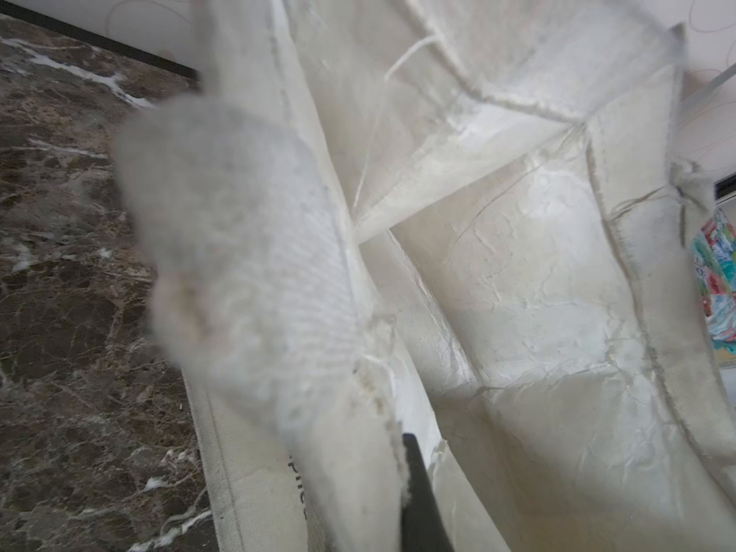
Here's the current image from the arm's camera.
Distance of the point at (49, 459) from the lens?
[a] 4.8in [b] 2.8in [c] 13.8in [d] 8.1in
d
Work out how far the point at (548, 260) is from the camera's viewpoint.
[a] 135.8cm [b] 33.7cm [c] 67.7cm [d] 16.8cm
d
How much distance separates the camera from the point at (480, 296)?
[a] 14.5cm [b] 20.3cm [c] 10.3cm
b
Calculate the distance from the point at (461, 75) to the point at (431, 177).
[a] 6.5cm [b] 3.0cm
b
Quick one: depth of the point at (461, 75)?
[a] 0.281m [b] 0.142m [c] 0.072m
c
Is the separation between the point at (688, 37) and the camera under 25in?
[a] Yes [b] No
a
